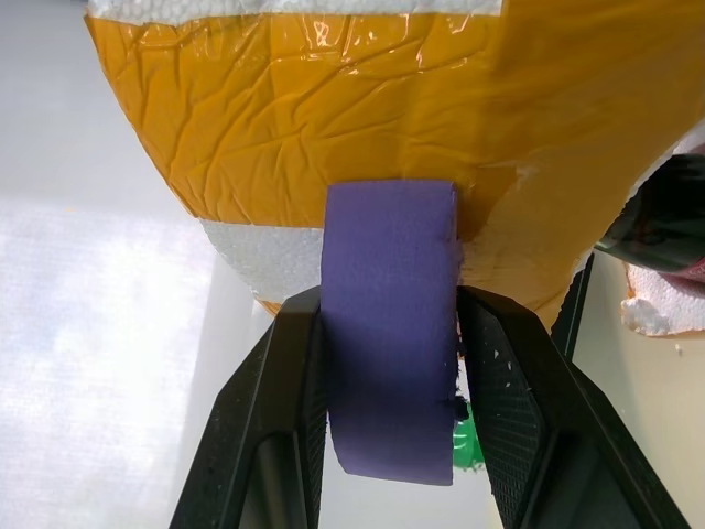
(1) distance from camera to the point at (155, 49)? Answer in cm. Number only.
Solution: 8.1
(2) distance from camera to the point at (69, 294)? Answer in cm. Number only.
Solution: 68.1
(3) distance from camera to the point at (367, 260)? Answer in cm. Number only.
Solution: 8.4
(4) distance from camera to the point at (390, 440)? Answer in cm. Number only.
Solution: 9.0
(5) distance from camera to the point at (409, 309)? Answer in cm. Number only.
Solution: 8.3
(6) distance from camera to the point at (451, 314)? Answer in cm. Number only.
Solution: 8.3
